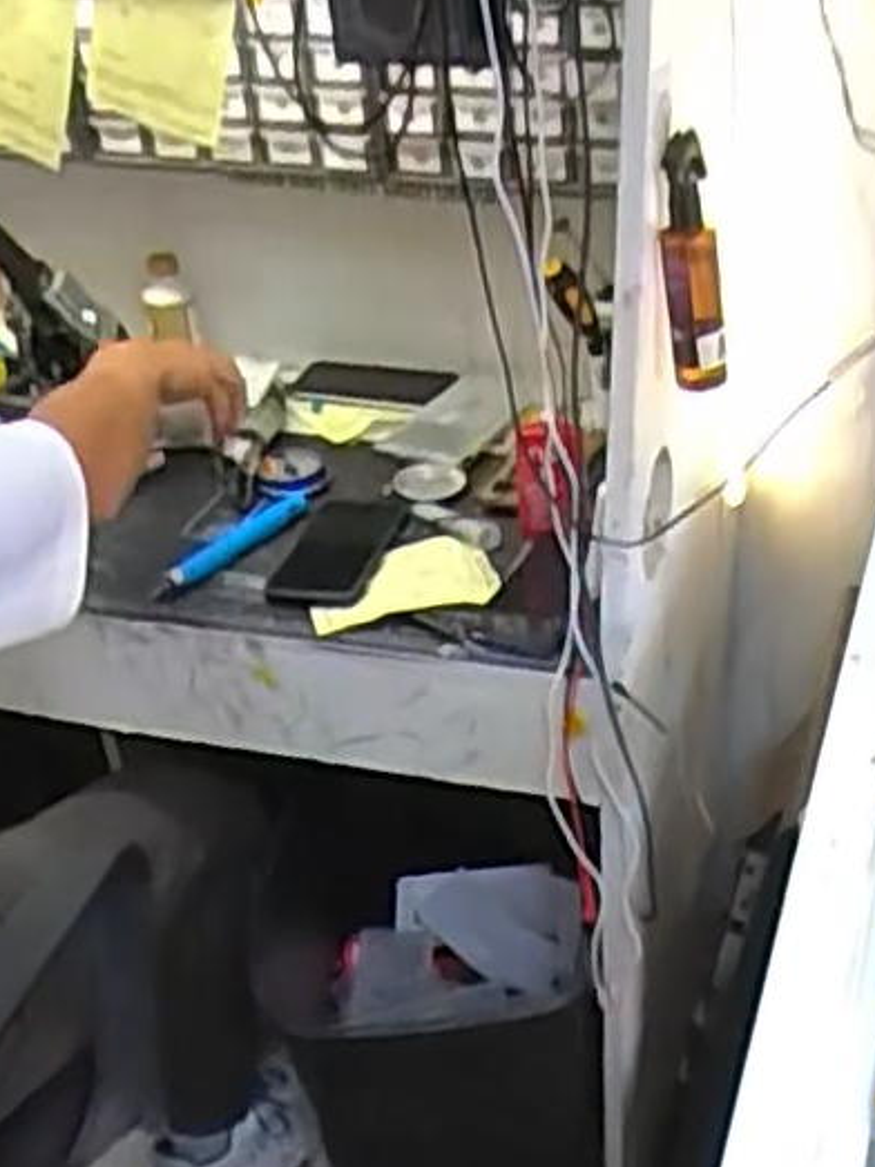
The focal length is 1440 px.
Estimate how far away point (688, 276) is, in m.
0.956
